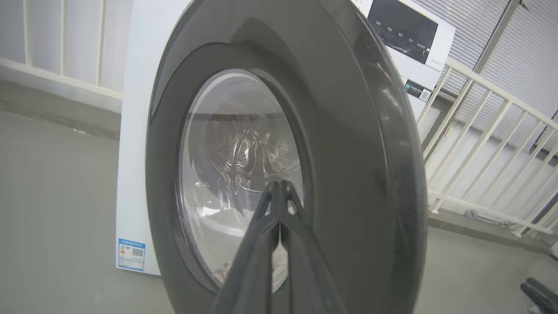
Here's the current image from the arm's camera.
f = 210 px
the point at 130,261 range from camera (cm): 55.3
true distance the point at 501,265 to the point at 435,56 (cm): 173.2
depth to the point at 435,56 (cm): 43.8
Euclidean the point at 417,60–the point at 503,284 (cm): 153.8
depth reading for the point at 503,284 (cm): 112.4
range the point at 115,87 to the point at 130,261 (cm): 94.5
